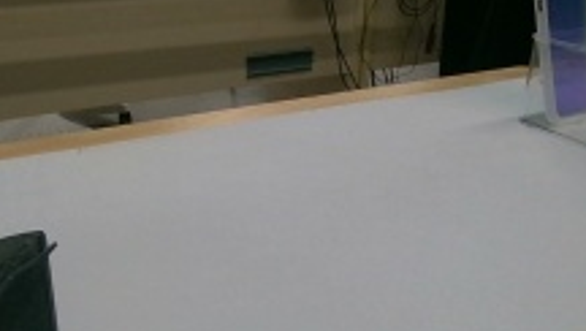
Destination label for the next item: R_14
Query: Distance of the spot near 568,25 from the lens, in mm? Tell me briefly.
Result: Approximately 509 mm.
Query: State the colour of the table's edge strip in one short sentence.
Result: The edge strip is a light tan wood colour.
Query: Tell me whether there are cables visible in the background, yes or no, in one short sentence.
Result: Yes, there are cables hanging in the background.
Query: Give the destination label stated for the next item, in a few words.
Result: R_14
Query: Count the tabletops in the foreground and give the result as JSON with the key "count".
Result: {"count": 1}
